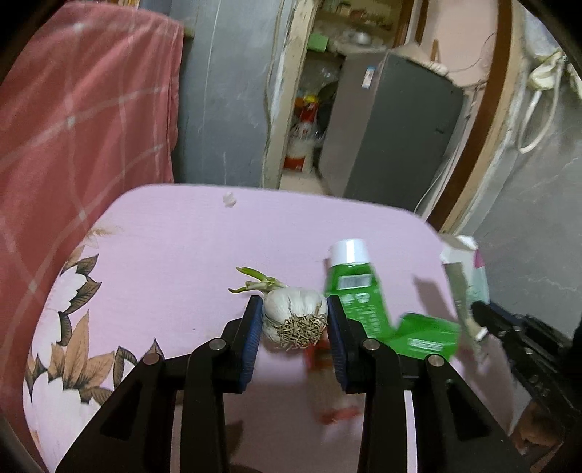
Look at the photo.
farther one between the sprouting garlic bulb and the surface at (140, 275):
surface at (140, 275)
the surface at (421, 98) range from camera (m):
0.688
